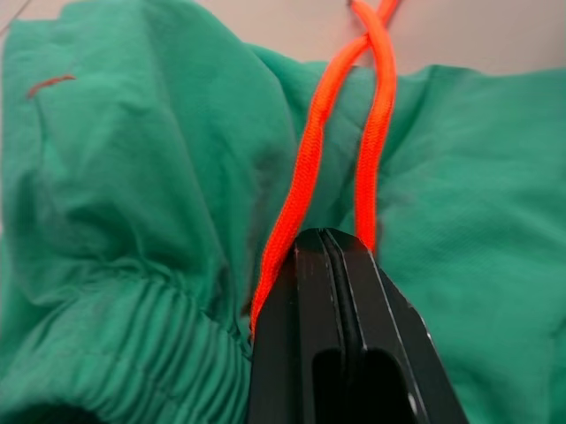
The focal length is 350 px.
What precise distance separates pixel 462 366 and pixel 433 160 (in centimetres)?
5.4

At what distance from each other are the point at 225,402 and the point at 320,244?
0.123ft

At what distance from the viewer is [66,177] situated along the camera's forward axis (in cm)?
7.7

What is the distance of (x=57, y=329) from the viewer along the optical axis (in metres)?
0.071

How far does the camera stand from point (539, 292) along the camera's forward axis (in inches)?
3.05

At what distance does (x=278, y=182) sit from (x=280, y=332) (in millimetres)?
41

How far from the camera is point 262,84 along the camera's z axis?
0.320 feet

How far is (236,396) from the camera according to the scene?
7.1 cm

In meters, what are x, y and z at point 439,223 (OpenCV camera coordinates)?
(0.039, 0.003, 0.087)

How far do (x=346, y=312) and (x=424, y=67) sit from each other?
3.60 inches

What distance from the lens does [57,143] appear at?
0.080m

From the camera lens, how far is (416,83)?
0.112 metres

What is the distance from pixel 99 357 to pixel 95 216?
0.099 feet

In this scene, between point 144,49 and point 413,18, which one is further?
point 413,18

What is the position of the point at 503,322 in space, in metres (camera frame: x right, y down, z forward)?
(0.048, 0.024, 0.075)

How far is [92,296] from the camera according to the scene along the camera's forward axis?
0.076m

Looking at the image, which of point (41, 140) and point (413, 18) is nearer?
point (41, 140)

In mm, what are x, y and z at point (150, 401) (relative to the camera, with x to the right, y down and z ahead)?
(-24, 35, 64)

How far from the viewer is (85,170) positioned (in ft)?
0.252
